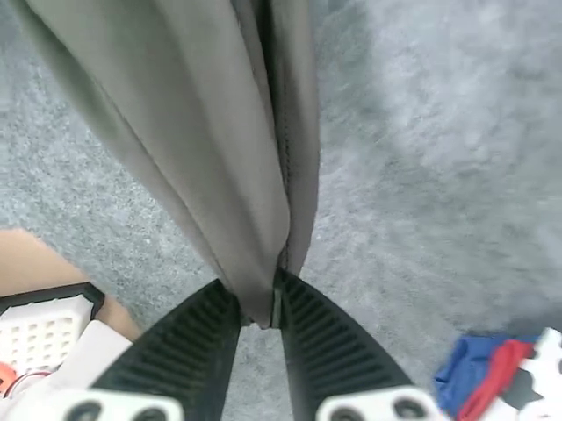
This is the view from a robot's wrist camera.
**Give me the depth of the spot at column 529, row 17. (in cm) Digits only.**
17.9

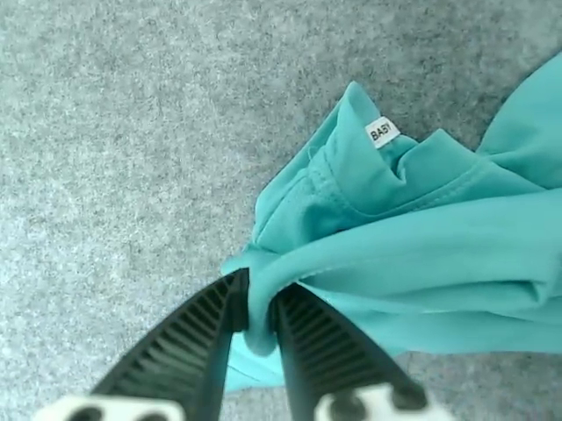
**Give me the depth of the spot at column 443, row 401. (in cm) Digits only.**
19.1

